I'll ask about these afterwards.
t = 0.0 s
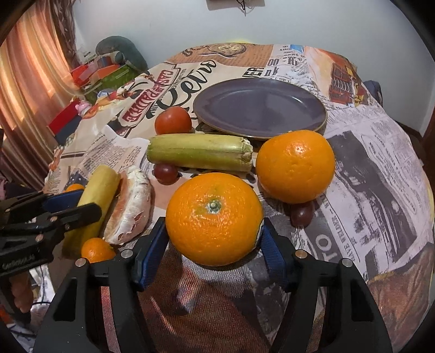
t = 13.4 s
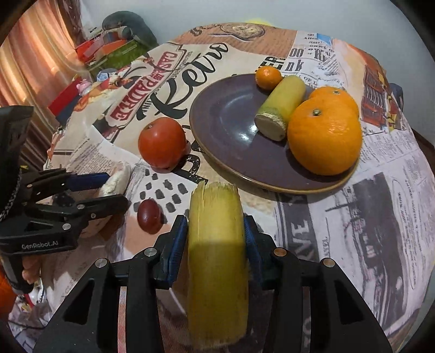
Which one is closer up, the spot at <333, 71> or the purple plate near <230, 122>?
The purple plate near <230, 122>.
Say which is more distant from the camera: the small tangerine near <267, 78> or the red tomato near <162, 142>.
The small tangerine.
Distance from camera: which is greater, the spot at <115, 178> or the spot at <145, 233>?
The spot at <115, 178>.
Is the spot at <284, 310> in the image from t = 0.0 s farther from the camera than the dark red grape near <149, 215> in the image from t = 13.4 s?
No.
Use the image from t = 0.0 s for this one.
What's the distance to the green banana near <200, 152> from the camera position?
About 152mm.
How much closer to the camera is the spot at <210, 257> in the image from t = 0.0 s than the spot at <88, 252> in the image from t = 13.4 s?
38mm.
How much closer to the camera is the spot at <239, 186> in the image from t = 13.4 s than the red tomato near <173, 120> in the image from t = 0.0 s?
46mm.
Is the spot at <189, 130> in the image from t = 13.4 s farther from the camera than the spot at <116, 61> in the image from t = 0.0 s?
No.
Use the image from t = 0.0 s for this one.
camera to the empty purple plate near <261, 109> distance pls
About 220mm.
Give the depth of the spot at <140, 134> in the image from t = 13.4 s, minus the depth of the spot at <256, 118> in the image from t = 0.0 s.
-59mm.
